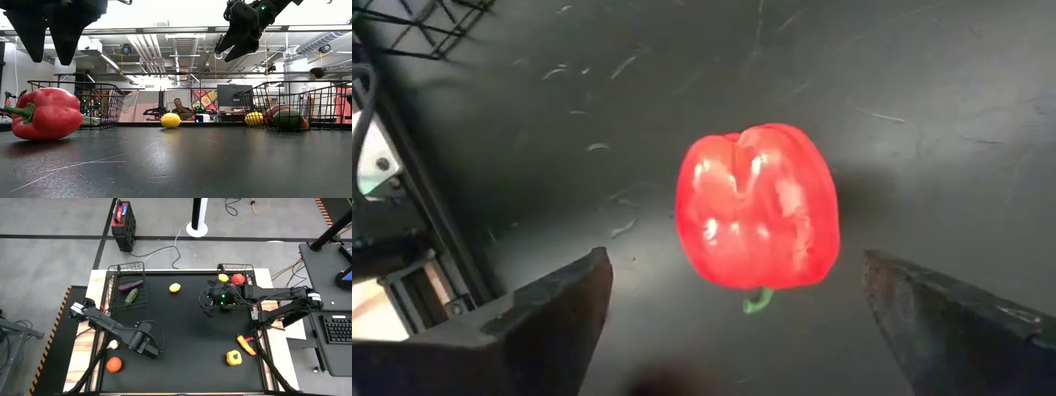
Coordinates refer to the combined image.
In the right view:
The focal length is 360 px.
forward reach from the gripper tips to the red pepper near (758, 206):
4.4 cm.
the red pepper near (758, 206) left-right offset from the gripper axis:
Right: 1.1 cm.
